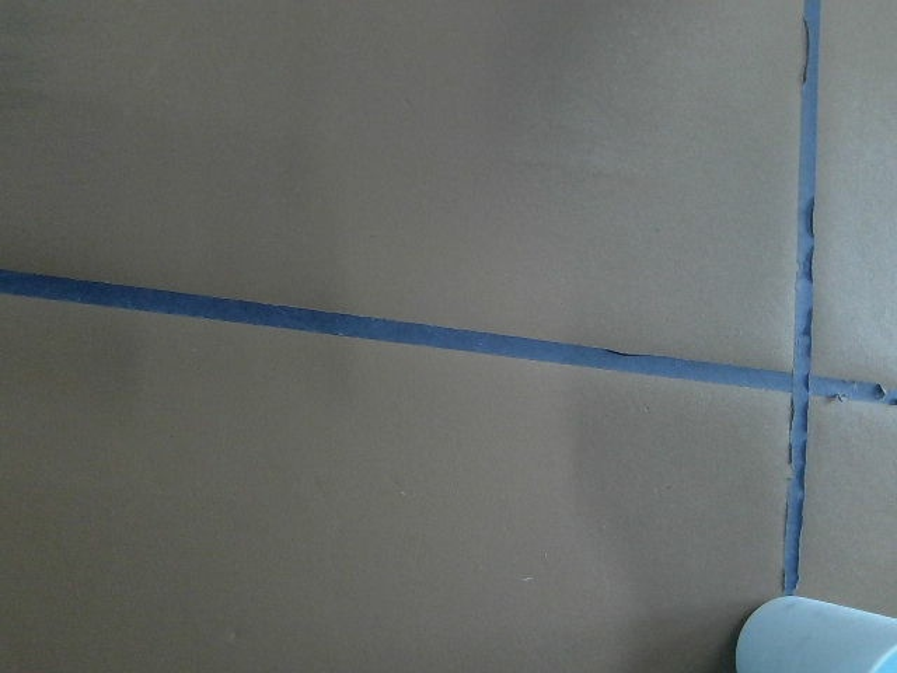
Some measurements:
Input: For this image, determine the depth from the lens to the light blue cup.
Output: The light blue cup sits about 28.4 centimetres away.
